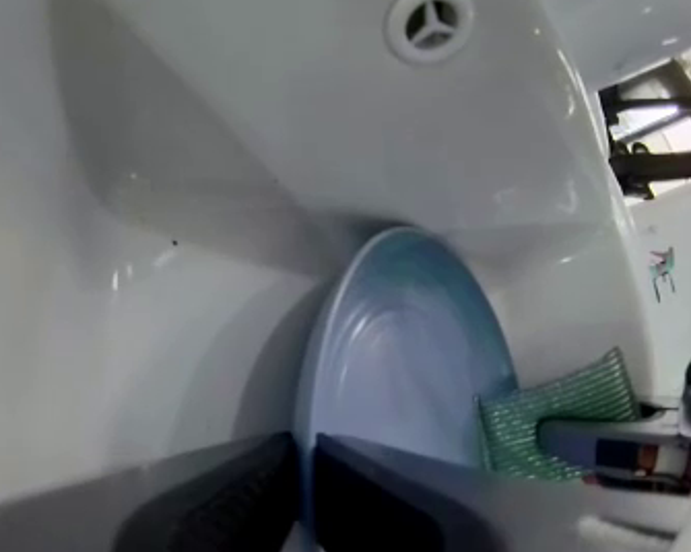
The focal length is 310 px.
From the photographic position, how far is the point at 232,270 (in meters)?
0.118

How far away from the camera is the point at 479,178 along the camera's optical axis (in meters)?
0.150

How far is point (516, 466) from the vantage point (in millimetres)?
213

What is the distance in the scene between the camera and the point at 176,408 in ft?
0.303

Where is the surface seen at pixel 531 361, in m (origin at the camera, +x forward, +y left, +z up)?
(0.276, -0.178, -0.079)

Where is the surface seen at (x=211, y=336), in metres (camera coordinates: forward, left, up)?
(0.108, 0.050, -0.023)

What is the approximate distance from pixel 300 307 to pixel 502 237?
165mm

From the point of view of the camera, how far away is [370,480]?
7.3cm

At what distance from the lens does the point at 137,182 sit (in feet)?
0.267

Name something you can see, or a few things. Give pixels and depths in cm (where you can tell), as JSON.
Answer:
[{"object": "scrubber", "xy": [557, 410], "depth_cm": 20.5}, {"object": "plate", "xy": [403, 371]}]

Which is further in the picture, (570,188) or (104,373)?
(570,188)

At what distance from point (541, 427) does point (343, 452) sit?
0.659 feet

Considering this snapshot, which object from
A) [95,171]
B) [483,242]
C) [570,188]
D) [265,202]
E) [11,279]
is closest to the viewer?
[11,279]

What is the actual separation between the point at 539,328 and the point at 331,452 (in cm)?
26.6

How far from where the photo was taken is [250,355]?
12.1 centimetres

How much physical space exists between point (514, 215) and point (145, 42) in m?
0.211

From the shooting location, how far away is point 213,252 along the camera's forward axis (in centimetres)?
11.1

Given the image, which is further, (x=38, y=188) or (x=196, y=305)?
(x=196, y=305)
